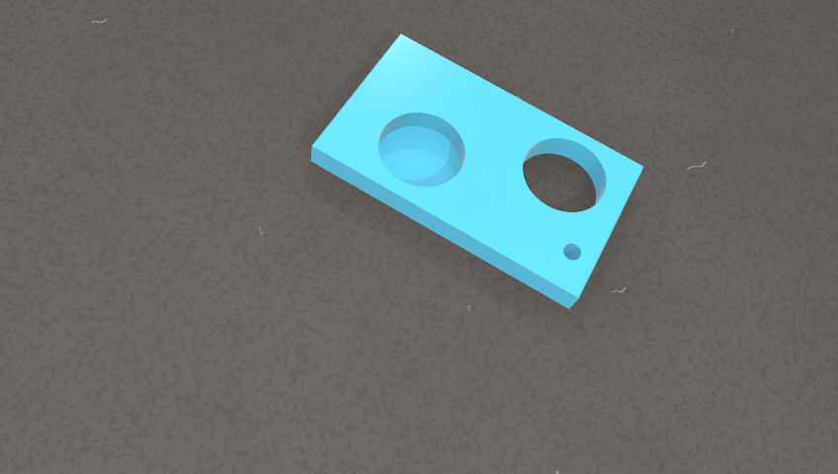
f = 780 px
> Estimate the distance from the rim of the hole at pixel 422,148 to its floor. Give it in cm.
0.8
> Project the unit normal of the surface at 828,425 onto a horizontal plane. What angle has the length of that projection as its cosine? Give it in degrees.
90
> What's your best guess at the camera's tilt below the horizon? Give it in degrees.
62
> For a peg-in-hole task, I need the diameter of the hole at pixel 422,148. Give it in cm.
3.1
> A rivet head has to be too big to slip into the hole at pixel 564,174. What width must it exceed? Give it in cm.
3.1
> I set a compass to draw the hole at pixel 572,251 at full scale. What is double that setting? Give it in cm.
0.6
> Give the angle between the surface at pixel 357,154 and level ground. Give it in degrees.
0
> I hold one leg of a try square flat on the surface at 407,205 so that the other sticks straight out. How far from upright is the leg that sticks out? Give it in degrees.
89
